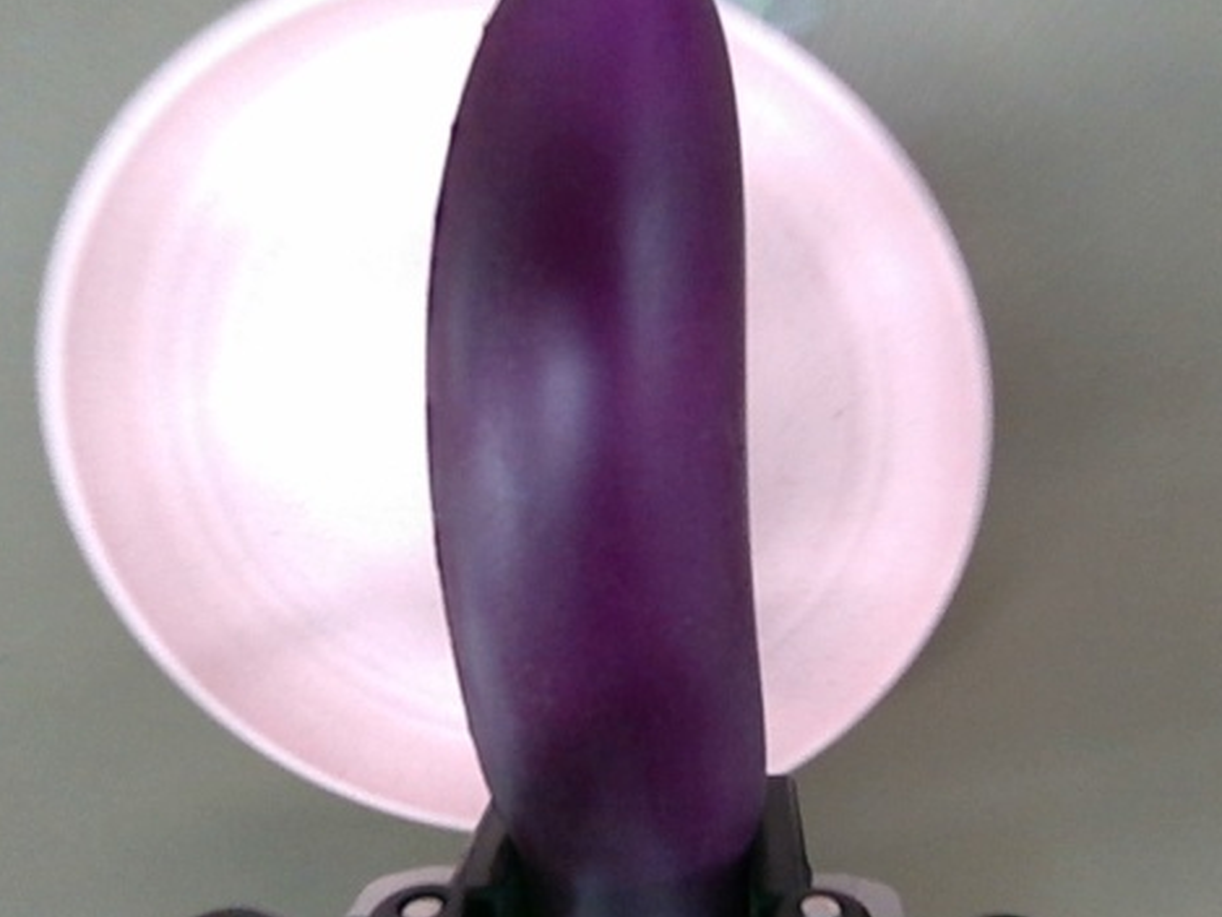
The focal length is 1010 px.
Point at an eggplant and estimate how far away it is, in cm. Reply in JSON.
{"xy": [587, 287], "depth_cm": 9.0}
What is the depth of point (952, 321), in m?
0.209
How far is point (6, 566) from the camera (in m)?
0.252
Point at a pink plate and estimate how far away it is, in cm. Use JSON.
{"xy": [241, 256], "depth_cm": 21.4}
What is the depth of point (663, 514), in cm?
9.6
